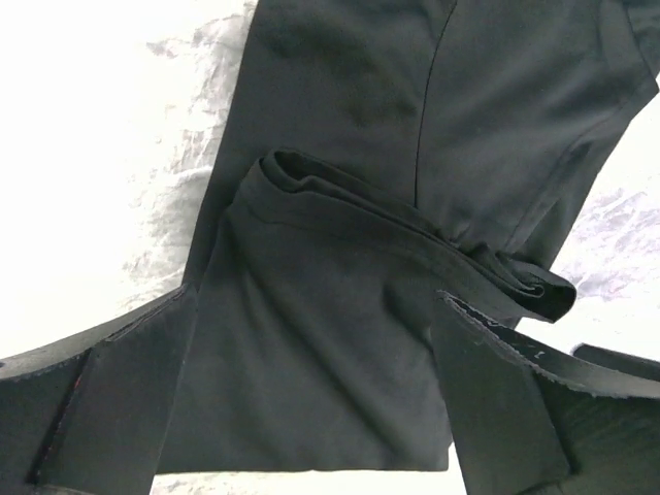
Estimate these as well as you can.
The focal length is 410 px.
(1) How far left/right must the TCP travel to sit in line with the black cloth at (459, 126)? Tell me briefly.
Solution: 7.3 cm right, approximately.
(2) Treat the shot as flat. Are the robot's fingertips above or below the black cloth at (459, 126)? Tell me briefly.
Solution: In the shot, the robot's fingertips are below the black cloth at (459, 126).
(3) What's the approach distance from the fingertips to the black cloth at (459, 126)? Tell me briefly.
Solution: 10.4 cm in the pointing direction.
